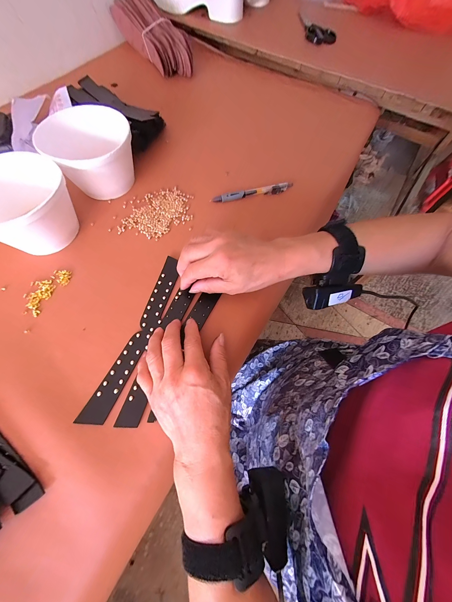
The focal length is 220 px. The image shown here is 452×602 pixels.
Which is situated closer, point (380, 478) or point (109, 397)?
point (380, 478)

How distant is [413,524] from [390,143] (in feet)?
5.231

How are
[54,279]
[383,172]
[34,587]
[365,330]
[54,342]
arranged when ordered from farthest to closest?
[383,172] > [365,330] > [54,279] > [54,342] > [34,587]

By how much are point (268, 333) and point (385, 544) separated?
3.049 ft

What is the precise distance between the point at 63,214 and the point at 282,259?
303 mm

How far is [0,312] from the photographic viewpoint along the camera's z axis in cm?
28.5

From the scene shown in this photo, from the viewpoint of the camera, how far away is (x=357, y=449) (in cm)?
18.1

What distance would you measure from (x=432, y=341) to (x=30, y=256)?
0.480 m

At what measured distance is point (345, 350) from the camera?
387 mm

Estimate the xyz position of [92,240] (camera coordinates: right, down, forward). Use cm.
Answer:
(-20.2, -9.2, 33.5)

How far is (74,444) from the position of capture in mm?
225

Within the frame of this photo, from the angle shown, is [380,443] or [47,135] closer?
[380,443]

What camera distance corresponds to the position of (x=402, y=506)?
14.4 cm

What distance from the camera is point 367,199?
4.064 feet

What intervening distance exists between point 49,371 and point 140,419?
12.4 centimetres

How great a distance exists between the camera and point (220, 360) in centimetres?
24.3

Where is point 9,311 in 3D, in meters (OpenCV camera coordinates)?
(-0.279, 0.013, 0.286)

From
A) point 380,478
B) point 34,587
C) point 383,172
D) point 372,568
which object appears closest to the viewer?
point 372,568

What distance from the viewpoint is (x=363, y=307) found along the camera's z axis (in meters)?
1.076

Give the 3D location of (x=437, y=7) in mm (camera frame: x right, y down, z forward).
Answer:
(408, -566, 429)

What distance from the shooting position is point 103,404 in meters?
0.240

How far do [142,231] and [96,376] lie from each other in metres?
0.215

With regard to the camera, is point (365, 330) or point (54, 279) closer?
point (54, 279)
